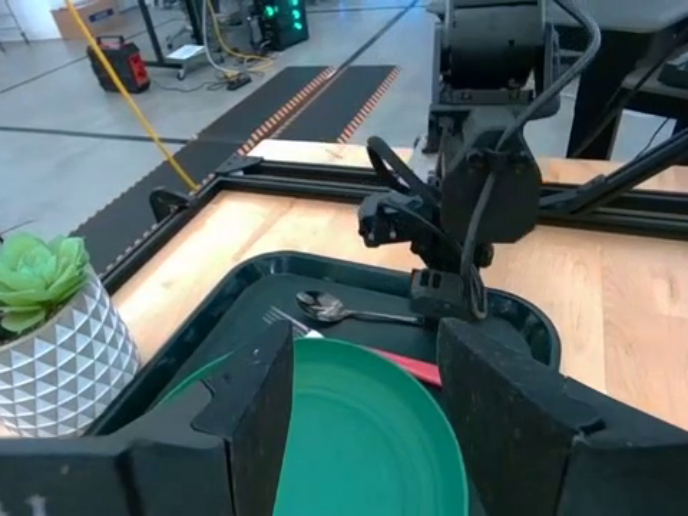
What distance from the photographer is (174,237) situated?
65.3 centimetres

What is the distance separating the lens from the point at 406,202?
1.228ft

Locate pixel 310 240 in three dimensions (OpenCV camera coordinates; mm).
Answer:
(-45, -23, 612)

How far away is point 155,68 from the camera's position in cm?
446.6

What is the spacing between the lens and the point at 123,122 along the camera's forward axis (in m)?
3.42

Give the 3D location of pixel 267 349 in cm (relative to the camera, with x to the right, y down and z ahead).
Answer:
(-1.4, 1.7, 8.6)

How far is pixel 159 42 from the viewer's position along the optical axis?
14.704 feet

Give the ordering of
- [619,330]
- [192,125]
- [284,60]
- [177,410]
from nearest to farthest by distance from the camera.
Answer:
[177,410] → [619,330] → [192,125] → [284,60]

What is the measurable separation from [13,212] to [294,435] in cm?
282.1

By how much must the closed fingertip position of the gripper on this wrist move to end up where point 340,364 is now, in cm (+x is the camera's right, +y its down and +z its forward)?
(-0.9, 7.4, 30.1)

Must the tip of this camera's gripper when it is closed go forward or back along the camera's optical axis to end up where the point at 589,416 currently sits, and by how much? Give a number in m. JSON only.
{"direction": "back", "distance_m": 0.047}

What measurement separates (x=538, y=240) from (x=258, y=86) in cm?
352.5

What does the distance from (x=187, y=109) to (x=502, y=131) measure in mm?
3625

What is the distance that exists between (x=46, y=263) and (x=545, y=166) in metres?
0.63

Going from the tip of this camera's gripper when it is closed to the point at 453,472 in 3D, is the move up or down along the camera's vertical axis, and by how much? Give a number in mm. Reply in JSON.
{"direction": "down", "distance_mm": 128}

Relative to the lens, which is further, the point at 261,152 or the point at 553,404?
the point at 261,152

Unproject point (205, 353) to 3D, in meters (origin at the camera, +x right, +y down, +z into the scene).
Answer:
(-0.143, 0.098, 0.471)

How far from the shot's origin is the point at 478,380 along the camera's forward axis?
3.31 inches

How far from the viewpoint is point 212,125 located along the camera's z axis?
10.360 feet

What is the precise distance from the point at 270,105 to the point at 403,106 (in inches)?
38.29

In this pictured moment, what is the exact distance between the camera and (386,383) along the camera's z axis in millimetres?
390

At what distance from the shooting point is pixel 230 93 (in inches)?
143.57

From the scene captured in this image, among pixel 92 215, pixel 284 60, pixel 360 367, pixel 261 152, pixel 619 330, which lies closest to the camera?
pixel 360 367

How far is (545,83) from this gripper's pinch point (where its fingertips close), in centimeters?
26.0

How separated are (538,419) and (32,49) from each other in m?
6.83

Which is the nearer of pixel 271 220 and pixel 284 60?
pixel 271 220

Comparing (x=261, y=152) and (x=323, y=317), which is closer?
(x=323, y=317)
